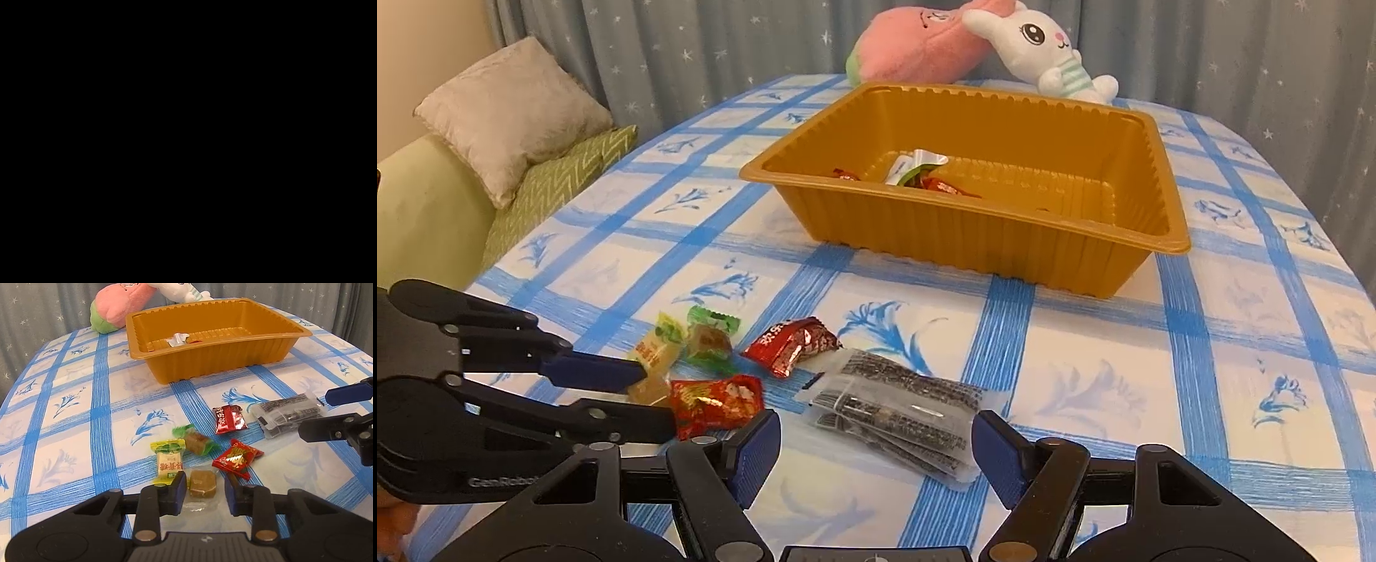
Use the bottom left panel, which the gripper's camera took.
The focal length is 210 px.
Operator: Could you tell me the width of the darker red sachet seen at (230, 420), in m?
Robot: For the darker red sachet seen at (230, 420), the width is 0.029 metres.
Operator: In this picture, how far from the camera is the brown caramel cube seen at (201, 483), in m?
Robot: The brown caramel cube seen at (201, 483) sits 0.159 metres from the camera.
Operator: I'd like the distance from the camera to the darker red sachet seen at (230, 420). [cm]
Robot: The darker red sachet seen at (230, 420) is at a depth of 20.6 centimetres.
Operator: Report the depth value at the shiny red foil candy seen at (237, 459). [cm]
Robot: From the viewpoint of this photo, the shiny red foil candy seen at (237, 459) is 17.0 centimetres away.
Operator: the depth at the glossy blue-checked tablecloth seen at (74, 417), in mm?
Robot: The estimated depth of the glossy blue-checked tablecloth seen at (74, 417) from the camera is 236 millimetres.
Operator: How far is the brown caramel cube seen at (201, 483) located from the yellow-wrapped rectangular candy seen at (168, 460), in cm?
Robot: Taking depth into account, the brown caramel cube seen at (201, 483) and the yellow-wrapped rectangular candy seen at (168, 460) are 3.5 centimetres apart.
